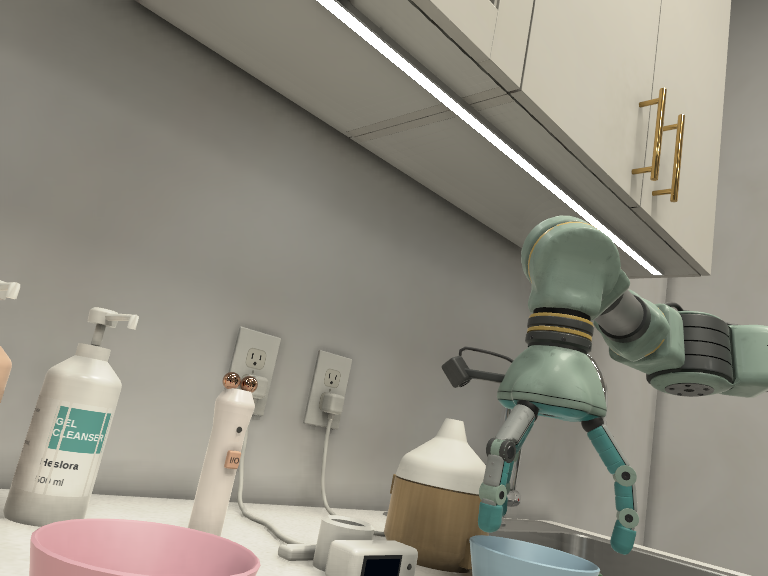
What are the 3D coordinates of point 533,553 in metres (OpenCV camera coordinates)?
(0.140, 0.249, 0.571)

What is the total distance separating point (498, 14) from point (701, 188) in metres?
0.772

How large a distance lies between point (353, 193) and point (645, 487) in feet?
4.735

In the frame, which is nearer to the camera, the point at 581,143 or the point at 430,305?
the point at 581,143

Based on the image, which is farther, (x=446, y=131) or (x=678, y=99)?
(x=678, y=99)

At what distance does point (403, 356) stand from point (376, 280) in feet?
0.502

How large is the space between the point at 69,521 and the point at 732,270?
204.7cm

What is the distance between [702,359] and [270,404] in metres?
0.576

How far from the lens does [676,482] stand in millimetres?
1856

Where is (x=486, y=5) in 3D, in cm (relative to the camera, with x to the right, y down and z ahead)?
(12.4, -34.1, 73.8)

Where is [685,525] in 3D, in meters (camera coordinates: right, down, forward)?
(0.892, 0.703, 1.806)

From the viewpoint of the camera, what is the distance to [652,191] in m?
1.100

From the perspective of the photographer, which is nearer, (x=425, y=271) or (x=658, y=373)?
(x=658, y=373)

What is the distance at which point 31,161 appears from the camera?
0.679m

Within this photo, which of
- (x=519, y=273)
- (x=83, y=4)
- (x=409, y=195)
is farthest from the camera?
(x=519, y=273)

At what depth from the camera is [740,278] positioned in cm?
190.0

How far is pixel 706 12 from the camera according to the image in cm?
134.6

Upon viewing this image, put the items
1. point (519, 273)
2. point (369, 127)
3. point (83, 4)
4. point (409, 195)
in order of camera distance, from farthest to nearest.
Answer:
1. point (519, 273)
2. point (409, 195)
3. point (369, 127)
4. point (83, 4)

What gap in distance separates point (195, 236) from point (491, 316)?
2.305ft

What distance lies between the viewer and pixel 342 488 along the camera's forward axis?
998 mm

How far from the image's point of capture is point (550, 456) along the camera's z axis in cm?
147.9

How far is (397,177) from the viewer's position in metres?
1.107

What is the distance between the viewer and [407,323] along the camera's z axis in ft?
3.671
